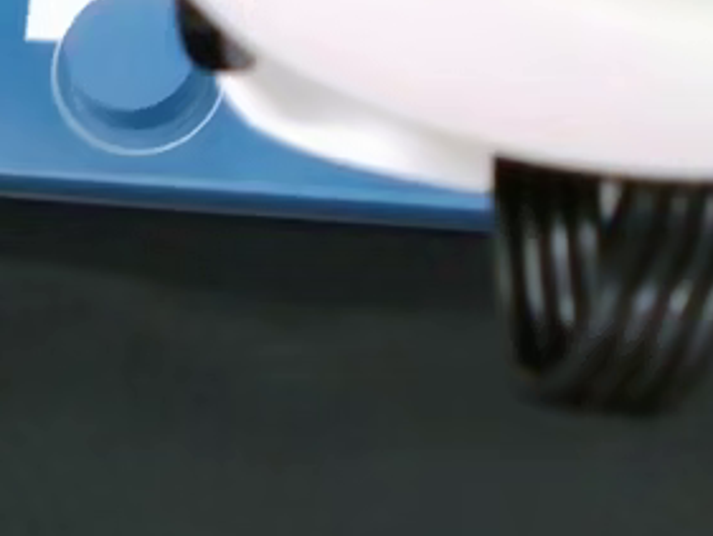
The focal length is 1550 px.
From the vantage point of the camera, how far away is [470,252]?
0.39m

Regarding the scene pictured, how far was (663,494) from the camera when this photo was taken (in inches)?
13.56

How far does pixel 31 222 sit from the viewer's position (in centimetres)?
39.1

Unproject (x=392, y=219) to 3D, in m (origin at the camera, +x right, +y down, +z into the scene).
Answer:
(0.008, -0.012, 0.374)

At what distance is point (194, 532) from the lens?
0.34 meters

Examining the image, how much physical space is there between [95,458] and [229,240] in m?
0.07

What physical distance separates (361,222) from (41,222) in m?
0.08

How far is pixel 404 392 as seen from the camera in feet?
1.18

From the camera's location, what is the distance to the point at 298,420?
35.6 centimetres

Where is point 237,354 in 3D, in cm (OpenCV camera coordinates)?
(-2.8, 2.1, 36.7)

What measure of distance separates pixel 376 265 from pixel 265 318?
32 mm

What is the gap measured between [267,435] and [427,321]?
50mm

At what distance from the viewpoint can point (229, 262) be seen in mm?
383

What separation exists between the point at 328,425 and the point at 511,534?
0.05 m

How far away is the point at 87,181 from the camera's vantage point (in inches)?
14.44

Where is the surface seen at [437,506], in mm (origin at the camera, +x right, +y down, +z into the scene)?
(18, 53, 342)

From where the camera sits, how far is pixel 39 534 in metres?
0.34
